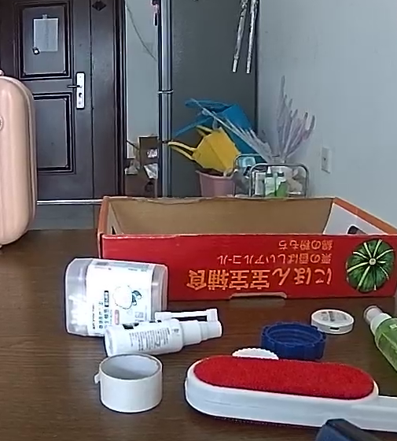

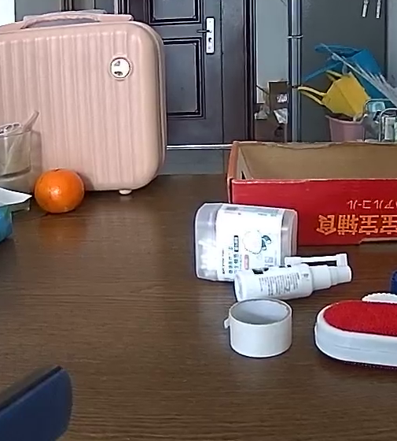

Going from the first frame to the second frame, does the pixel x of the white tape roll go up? yes
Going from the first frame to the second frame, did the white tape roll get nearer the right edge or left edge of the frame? right edge
